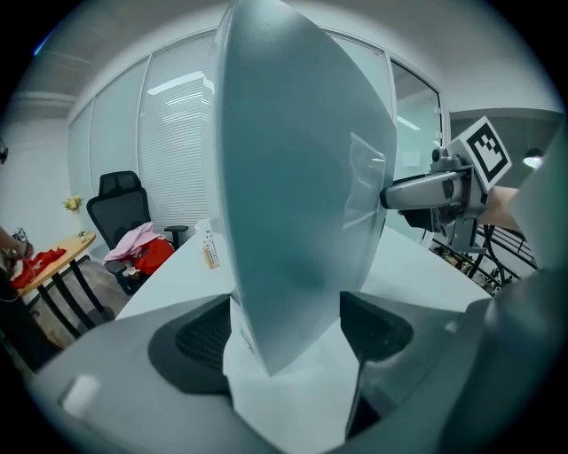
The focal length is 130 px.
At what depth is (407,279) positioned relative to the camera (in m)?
0.282

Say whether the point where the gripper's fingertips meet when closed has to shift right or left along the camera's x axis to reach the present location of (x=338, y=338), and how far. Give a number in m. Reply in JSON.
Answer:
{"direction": "right", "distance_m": 0.062}

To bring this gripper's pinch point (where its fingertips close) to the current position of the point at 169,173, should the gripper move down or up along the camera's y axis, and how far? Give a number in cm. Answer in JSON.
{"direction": "up", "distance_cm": 48.7}

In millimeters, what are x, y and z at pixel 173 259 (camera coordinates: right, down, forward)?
(-360, 97, 350)

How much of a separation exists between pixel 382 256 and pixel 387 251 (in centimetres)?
5.6

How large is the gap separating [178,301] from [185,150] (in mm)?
1032

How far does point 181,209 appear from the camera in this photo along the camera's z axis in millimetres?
916

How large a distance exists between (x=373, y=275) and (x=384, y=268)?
6.4 centimetres

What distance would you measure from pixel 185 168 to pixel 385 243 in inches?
51.03

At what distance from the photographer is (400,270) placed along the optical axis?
322 millimetres

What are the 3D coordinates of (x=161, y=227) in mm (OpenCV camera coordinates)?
(-1123, -16, 946)

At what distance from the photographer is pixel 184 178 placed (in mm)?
833

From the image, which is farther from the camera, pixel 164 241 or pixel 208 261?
pixel 164 241

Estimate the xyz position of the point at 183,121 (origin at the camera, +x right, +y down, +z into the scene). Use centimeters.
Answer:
(-74.6, -78.0, 67.0)

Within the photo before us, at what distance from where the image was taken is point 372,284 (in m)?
0.283

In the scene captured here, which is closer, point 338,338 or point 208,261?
point 338,338

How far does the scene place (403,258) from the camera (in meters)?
0.372

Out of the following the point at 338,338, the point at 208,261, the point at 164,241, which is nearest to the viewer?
the point at 338,338

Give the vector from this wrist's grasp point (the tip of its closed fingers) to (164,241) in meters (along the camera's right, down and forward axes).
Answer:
(-0.862, 0.034, 0.640)

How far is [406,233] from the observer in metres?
1.202

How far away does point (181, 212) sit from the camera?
925mm

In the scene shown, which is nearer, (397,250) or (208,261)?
(208,261)

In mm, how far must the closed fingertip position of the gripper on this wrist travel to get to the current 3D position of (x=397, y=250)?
515

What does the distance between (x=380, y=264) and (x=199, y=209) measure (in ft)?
3.788

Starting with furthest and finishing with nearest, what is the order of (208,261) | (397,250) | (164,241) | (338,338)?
1. (164,241)
2. (397,250)
3. (208,261)
4. (338,338)

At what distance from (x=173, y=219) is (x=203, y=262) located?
937 mm

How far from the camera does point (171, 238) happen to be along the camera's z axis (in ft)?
3.159
